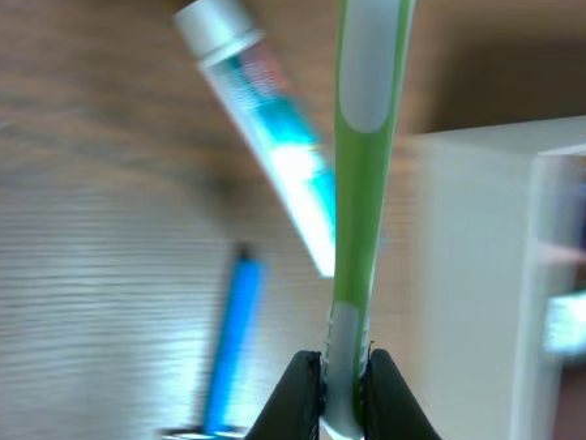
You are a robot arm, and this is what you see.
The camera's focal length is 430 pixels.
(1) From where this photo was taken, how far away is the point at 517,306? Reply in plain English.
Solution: About 17.6 centimetres from the camera.
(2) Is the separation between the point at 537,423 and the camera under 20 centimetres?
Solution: No.
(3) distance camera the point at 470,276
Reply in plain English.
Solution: It's 20.5 centimetres away.
